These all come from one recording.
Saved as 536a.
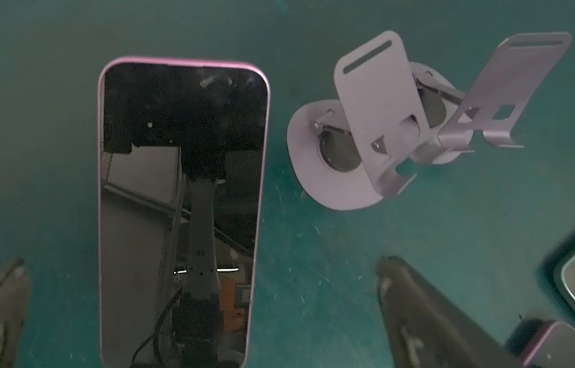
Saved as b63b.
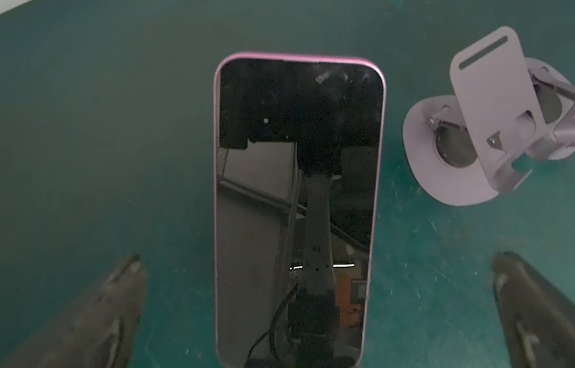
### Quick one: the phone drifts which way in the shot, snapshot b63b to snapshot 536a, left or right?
Left

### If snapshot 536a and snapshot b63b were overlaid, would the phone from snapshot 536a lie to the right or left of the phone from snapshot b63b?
Left

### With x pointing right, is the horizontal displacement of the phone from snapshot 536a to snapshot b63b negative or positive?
Positive

